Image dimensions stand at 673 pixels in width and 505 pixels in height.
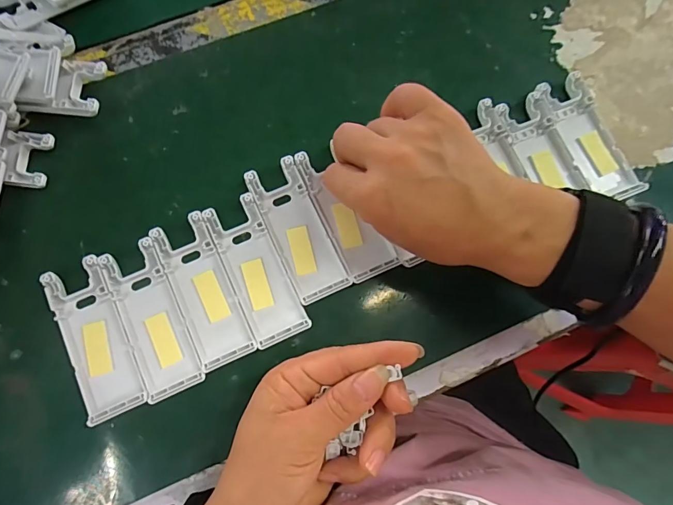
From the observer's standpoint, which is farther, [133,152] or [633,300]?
[133,152]

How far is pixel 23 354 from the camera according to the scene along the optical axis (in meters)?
0.256

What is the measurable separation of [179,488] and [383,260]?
203mm

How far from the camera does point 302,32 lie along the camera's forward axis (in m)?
0.332

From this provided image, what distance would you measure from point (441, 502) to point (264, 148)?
251 mm

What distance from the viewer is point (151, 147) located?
29.5 cm

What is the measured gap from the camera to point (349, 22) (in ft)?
1.108

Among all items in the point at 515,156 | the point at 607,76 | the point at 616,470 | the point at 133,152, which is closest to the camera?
the point at 133,152

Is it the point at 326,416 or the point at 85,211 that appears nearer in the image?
the point at 326,416

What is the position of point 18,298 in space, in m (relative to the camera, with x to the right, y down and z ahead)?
(-0.227, 0.033, 0.262)

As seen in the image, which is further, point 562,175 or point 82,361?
point 562,175

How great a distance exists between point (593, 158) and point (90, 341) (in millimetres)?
396

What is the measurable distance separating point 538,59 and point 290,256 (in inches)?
10.45

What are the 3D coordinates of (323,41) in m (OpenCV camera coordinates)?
(-0.012, -0.175, 0.333)

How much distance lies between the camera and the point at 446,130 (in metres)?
0.224

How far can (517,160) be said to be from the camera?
1.063 feet

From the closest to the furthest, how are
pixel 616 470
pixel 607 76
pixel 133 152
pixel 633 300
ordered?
1. pixel 633 300
2. pixel 133 152
3. pixel 607 76
4. pixel 616 470

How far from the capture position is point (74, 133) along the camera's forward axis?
0.286 metres

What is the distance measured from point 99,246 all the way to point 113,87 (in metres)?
0.130

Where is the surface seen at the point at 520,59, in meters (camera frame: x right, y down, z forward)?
(0.150, -0.160, 0.351)

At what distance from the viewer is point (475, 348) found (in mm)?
295

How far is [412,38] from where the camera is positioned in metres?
0.345

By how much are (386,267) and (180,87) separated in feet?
0.704
